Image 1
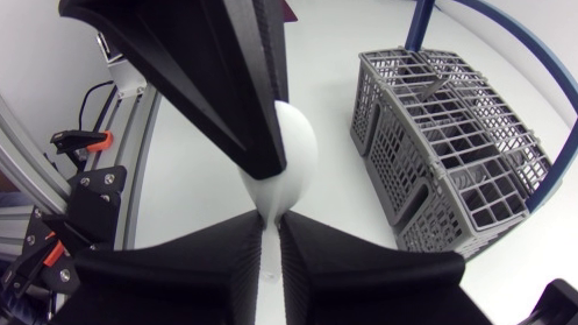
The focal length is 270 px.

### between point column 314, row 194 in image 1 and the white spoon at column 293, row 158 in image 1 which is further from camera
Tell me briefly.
The farther one is point column 314, row 194 in image 1.

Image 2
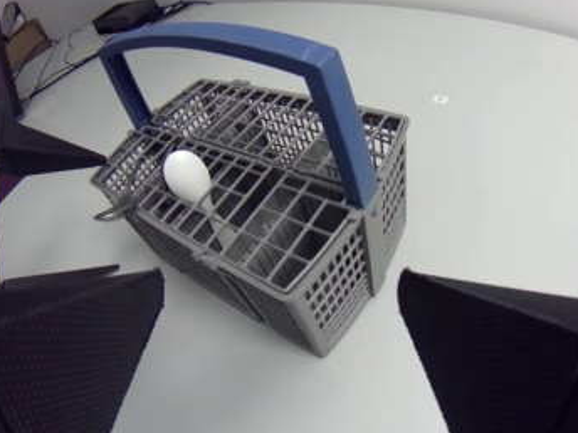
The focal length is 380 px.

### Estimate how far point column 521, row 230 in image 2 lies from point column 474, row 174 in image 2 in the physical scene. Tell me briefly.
That's roughly 7.9 cm.

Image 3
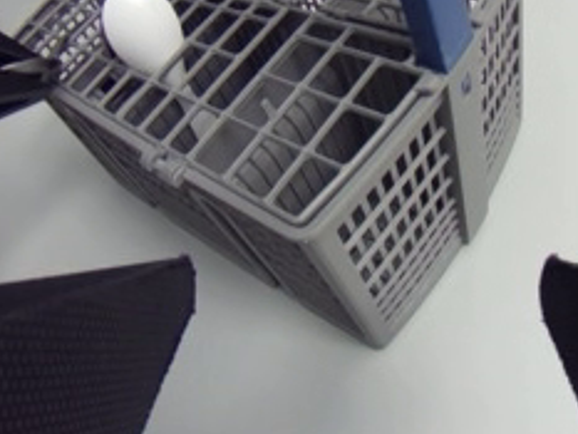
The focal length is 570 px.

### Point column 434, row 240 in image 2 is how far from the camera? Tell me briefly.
About 31.5 cm from the camera.

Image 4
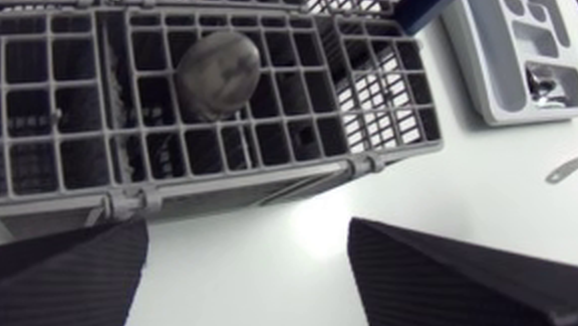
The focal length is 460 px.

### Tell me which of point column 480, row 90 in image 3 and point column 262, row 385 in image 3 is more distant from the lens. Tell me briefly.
My answer is point column 262, row 385 in image 3.

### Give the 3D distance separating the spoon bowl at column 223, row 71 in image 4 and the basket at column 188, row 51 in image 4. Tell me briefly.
It comes to 1.9 cm.

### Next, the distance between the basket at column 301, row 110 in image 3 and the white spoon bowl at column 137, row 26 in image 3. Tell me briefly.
They're about 7.1 cm apart.

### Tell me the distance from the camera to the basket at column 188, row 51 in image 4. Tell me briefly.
Approximately 15.8 cm.

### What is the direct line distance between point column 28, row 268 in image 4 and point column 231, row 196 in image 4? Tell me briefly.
15.7 cm or so.

